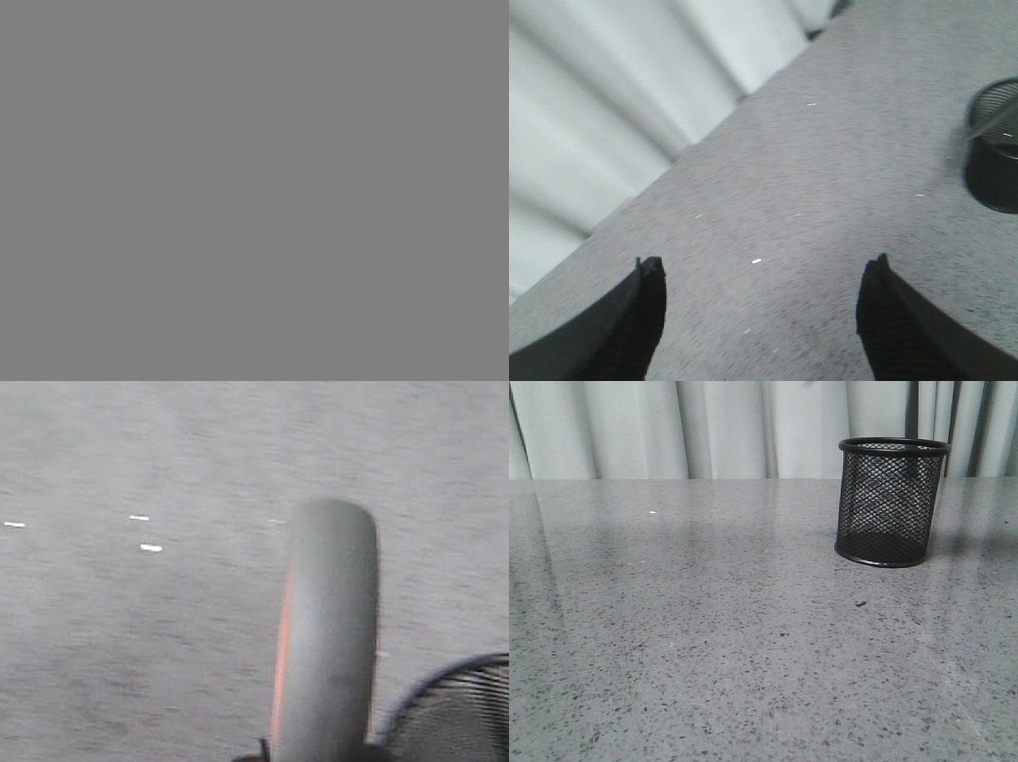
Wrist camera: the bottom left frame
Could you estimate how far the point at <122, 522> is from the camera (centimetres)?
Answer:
56.0 centimetres.
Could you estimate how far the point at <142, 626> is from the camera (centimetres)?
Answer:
49.2 centimetres.
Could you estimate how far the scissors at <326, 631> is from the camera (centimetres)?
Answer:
8.3 centimetres.
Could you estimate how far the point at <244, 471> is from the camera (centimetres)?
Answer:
54.2 centimetres.
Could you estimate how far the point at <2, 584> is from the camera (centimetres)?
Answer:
56.9 centimetres.
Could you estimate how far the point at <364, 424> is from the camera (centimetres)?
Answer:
52.4 centimetres.
